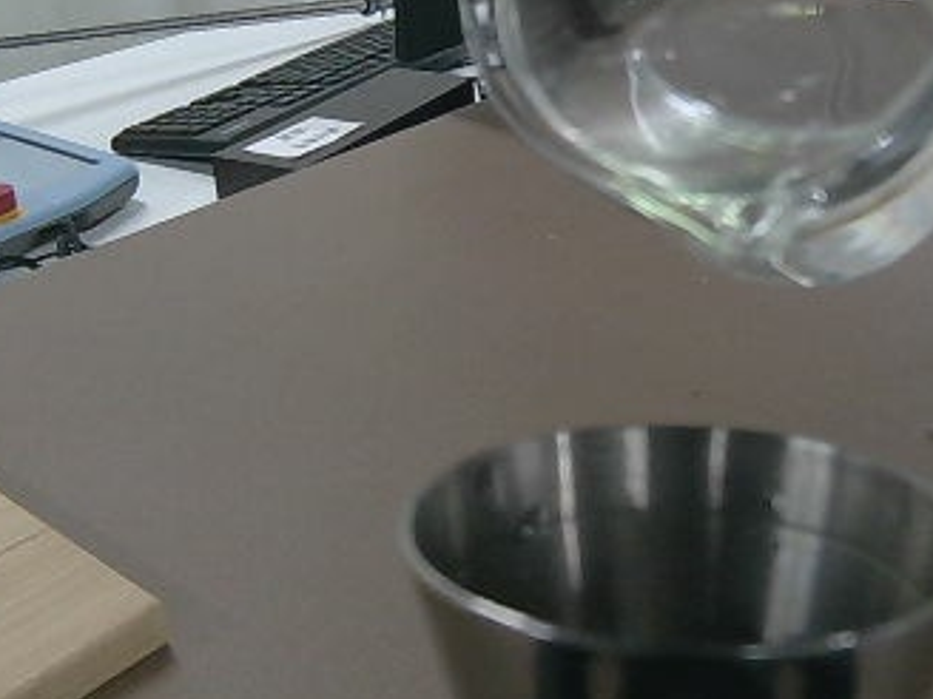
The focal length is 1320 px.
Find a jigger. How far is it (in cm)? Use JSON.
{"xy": [695, 623], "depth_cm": 12.5}
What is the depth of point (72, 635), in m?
0.396
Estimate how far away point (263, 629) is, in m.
0.420
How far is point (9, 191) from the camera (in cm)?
94.4
